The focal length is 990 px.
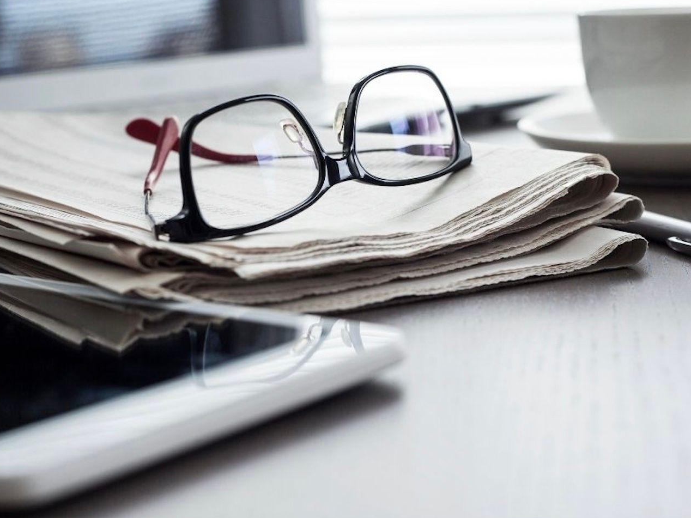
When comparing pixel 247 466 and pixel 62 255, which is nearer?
pixel 247 466

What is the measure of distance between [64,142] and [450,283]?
0.38m

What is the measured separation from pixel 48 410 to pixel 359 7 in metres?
2.02

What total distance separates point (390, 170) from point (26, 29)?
0.59 meters

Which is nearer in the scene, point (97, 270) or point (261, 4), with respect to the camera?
point (97, 270)

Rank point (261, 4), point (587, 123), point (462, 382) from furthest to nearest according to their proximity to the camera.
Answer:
point (261, 4)
point (587, 123)
point (462, 382)

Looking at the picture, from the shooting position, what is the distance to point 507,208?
457 millimetres

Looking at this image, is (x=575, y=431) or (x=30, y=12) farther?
(x=30, y=12)

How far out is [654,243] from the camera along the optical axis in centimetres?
51

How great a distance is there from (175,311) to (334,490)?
0.40 feet

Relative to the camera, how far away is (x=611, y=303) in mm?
415

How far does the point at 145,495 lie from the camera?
0.25 meters

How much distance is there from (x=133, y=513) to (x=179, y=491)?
15 mm

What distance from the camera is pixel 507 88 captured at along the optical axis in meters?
1.26

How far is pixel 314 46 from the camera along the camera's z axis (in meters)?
1.21

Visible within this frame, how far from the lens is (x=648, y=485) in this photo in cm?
25

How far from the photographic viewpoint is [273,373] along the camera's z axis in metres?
0.29

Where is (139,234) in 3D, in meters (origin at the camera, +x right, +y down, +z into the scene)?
(-0.09, -0.01, 0.43)

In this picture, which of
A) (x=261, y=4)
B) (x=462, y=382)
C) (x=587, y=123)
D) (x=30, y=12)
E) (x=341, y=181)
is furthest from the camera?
(x=261, y=4)

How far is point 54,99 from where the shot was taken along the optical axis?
998 millimetres

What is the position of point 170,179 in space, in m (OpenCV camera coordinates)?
(-0.10, -0.05, 0.59)

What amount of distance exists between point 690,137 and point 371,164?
26 centimetres

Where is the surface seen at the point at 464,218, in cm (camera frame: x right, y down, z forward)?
(5, -2, 45)
